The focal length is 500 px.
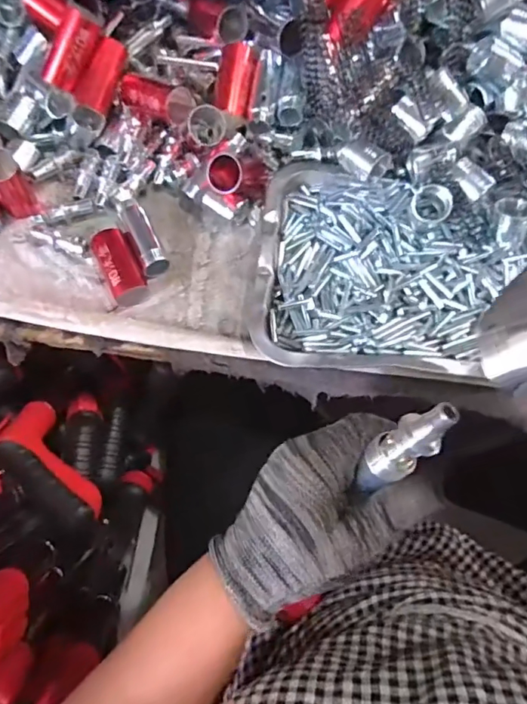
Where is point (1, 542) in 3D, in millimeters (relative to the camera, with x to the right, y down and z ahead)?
(-275, 200, 522)

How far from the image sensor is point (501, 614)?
39.1 cm

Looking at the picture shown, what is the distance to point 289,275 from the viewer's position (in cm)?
40.2

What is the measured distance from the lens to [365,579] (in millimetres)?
461

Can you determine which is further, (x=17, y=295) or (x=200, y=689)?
(x=17, y=295)

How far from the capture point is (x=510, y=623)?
387 mm

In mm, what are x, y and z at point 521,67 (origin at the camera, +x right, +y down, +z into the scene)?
(200, -220, 386)

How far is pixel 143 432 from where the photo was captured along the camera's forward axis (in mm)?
548

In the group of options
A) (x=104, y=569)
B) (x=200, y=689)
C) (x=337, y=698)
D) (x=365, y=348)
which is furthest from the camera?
(x=104, y=569)

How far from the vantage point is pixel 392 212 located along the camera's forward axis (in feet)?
1.36

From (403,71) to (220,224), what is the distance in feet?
0.64

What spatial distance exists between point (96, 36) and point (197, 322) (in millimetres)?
249

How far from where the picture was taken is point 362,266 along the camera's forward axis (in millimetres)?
398

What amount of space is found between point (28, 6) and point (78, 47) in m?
0.06

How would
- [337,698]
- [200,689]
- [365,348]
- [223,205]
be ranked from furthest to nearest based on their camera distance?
1. [223,205]
2. [365,348]
3. [200,689]
4. [337,698]

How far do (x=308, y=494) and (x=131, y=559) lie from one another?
401mm

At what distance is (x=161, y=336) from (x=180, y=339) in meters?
0.01

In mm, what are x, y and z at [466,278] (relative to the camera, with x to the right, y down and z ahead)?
(161, -59, 399)

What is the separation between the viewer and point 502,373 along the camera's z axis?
213 mm

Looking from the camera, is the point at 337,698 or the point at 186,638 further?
the point at 186,638

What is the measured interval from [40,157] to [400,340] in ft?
1.15

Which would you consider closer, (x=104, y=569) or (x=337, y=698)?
(x=337, y=698)

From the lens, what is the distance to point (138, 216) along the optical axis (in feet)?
1.38
